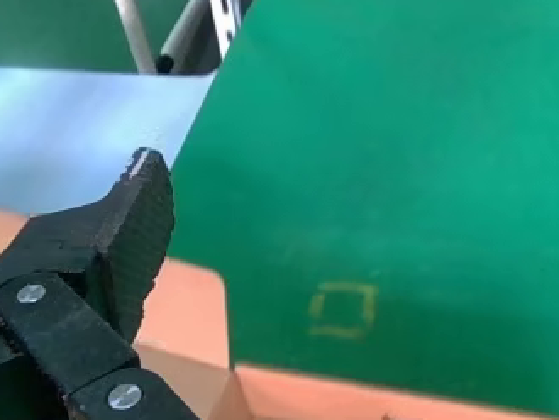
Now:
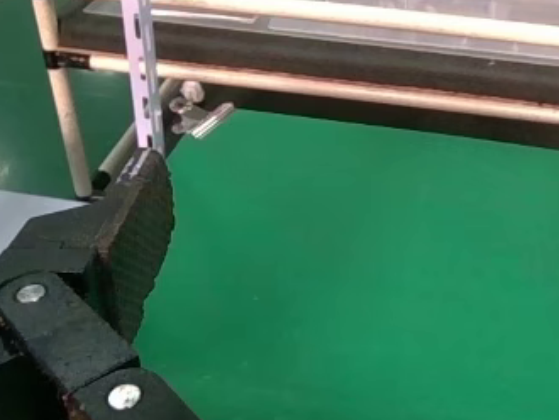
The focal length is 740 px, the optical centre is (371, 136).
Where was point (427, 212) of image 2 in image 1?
[547, 42]
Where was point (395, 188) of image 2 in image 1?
[506, 20]
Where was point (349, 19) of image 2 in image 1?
out of view
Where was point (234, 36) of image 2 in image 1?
out of view
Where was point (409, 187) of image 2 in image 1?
[521, 17]
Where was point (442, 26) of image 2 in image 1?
out of view
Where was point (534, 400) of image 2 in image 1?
out of view
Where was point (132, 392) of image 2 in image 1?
on the gripper
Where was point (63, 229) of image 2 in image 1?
on the gripper
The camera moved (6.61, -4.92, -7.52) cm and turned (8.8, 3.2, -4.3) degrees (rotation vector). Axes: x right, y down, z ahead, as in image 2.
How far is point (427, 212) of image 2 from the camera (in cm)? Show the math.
In image 1: (547, 42)
Lens distortion: small
Without the rotation = (547, 42) rotated by (-8.8, -3.2, 4.3) degrees = (505, 168)
Shift in x = 505 - 427 = 78 px
Pixels from centre = 505 - 371 = 134 px
Depth = (focal length * move right - pixels from centre * move ahead) / shift = (740 * 6.61 - 134 * (-7.52)) / 78 = (4891.4 - (-1007.68)) / 78 = 5899.08 / 78 = 75.6 cm
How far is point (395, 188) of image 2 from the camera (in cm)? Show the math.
In image 1: (506, 20)
Lens distortion: small
Without the rotation = (506, 20) rotated by (-8.8, -3.2, 4.3) degrees = (466, 144)
Shift in x = 466 - 395 = 71 px
Pixels from centre = 466 - 371 = 95 px
Depth = (focal length * move right - pixels from centre * move ahead) / shift = (740 * 6.61 - 95 * (-7.52)) / 71 = (4891.4 - (-714.4)) / 71 = 5605.8 / 71 = 79.0 cm
